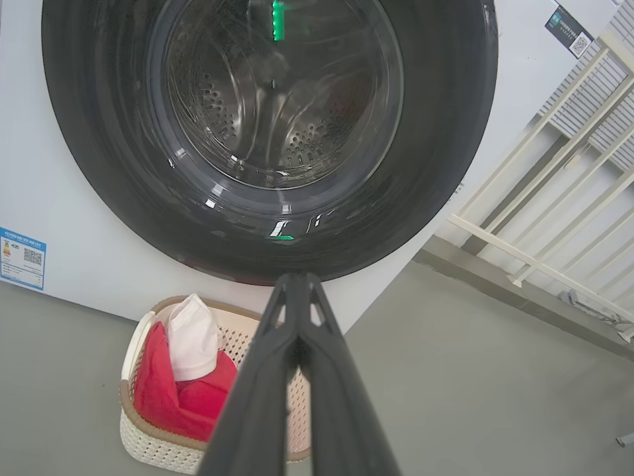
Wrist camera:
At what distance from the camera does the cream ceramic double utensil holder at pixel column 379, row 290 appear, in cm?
I can't answer that: there isn't a cream ceramic double utensil holder in the photo.
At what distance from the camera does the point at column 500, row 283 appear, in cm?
Approx. 165.1 cm.
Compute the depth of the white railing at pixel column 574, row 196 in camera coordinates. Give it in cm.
Approx. 146.4 cm.
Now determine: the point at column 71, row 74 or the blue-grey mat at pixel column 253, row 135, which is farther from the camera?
I don't see a blue-grey mat.
